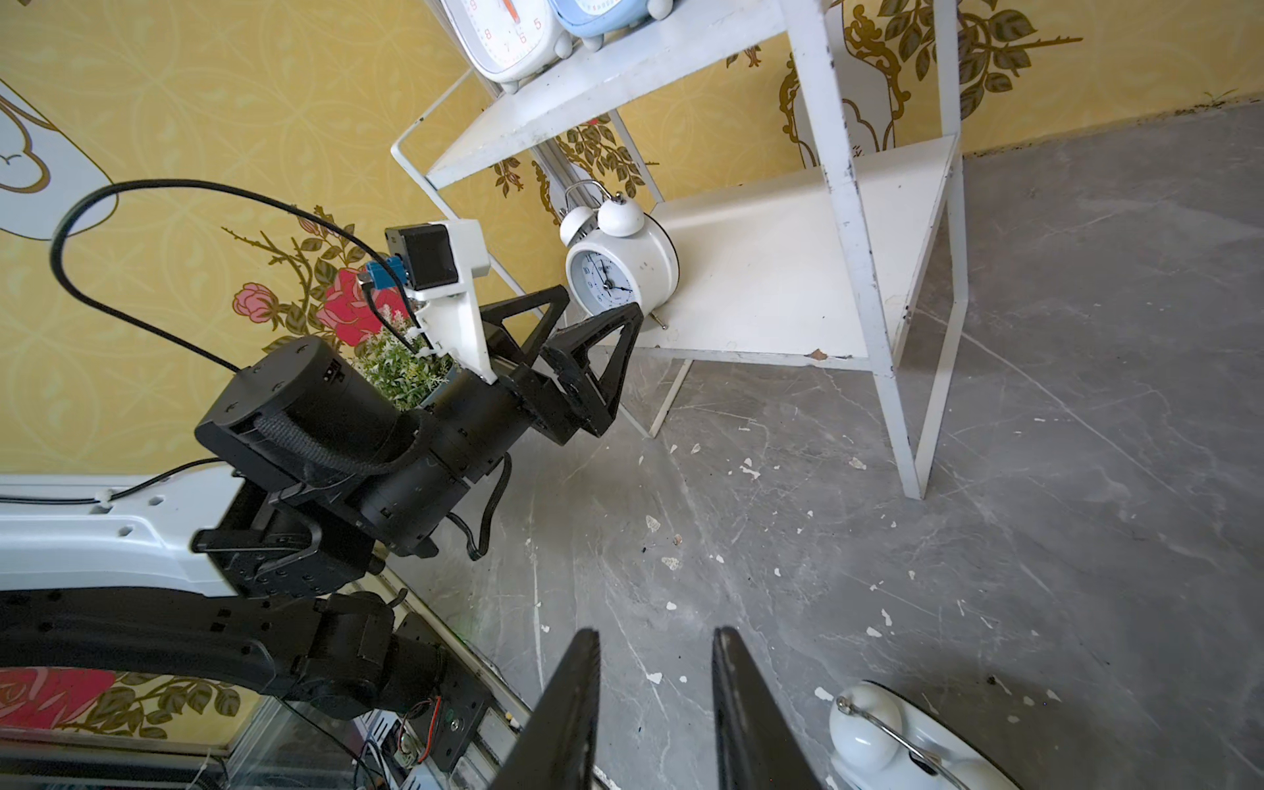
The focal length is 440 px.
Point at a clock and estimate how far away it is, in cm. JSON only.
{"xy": [621, 256], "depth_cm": 32.8}
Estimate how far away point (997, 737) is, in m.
0.260
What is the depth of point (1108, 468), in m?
0.305
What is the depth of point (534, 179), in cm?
90.5
